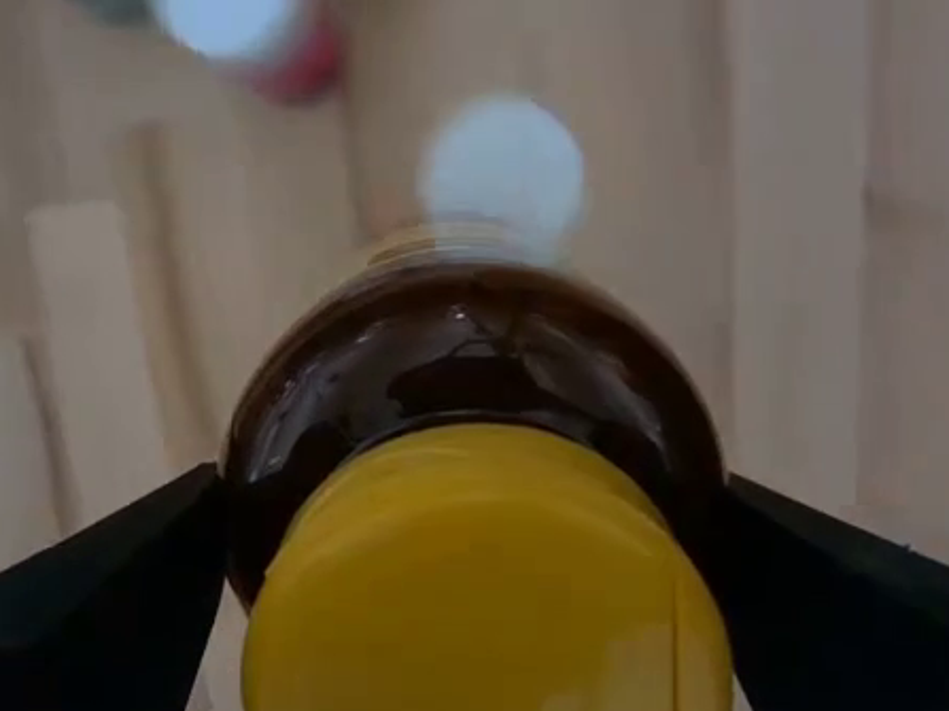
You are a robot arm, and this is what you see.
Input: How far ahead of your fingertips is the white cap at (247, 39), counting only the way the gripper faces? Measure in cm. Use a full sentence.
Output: To be level with the white cap at (247, 39), the gripper must still advance 10.7 cm.
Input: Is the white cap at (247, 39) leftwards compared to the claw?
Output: yes
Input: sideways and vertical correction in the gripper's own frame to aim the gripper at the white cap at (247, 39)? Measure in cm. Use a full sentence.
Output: The alignment correction needed for the white cap at (247, 39) in the gripper's frame is 5.3 cm left and 8.0 cm up.
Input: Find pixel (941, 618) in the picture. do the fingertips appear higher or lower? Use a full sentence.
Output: The fingertips are higher in the picture.
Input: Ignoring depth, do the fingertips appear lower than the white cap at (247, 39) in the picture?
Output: Yes.
